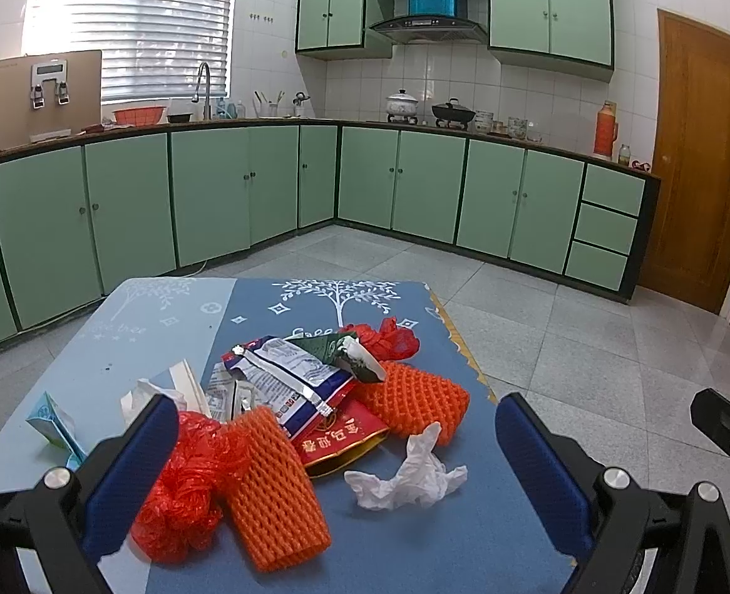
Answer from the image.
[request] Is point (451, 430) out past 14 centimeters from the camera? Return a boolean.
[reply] true
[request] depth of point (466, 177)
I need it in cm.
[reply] about 226 centimeters
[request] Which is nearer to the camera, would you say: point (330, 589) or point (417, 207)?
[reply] point (330, 589)
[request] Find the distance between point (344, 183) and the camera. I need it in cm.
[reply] about 275 centimeters
